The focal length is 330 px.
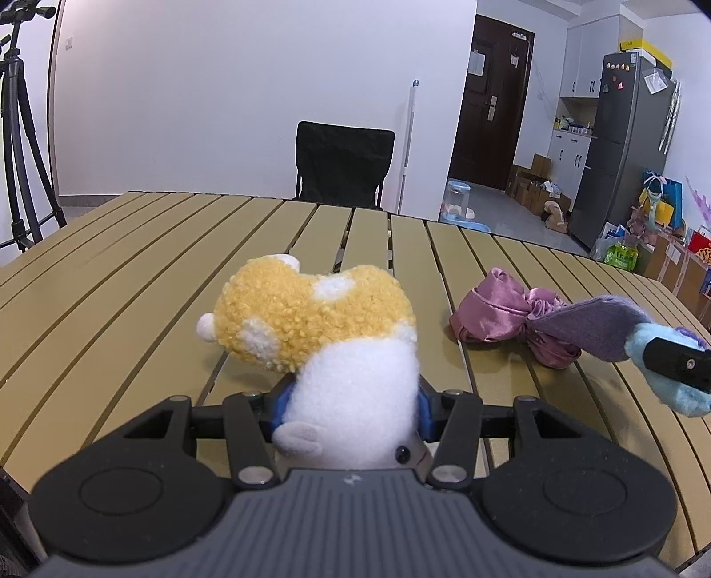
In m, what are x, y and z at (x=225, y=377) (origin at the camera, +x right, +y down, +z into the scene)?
(-0.084, 0.052, 0.202)

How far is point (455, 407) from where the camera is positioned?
9.4 cm

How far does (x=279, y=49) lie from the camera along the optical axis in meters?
1.28

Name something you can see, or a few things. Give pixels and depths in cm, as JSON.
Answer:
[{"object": "yellow-and-white plush toy", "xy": [329, 347], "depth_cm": 12.8}, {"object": "slatted table", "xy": [133, 276], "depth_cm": 28.8}, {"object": "pink satin pouch", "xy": [493, 307], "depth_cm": 23.3}]

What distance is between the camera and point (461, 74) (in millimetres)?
1280

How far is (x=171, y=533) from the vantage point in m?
0.04

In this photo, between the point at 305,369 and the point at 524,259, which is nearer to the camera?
the point at 305,369

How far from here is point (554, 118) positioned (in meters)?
3.06

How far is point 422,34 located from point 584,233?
206.5 cm

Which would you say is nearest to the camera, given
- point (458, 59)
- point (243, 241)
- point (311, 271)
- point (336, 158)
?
point (311, 271)

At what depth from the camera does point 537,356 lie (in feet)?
0.80

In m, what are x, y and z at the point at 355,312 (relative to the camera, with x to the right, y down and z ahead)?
(0.000, 0.006, 0.135)

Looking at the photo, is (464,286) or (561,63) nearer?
(464,286)

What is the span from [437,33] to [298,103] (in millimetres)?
777

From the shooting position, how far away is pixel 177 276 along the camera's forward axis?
0.30 meters

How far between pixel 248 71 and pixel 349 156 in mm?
854

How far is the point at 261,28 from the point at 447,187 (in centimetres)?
131.6

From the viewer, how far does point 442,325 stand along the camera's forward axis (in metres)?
0.28
